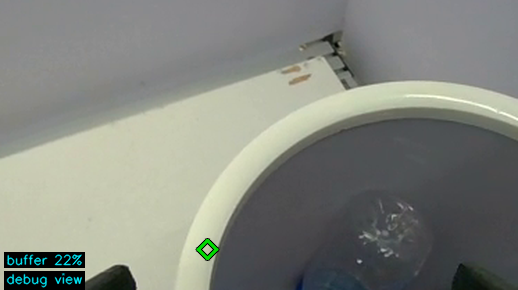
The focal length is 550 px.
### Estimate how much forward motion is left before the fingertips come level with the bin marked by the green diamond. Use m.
0.062 m

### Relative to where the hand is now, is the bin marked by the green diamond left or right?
left

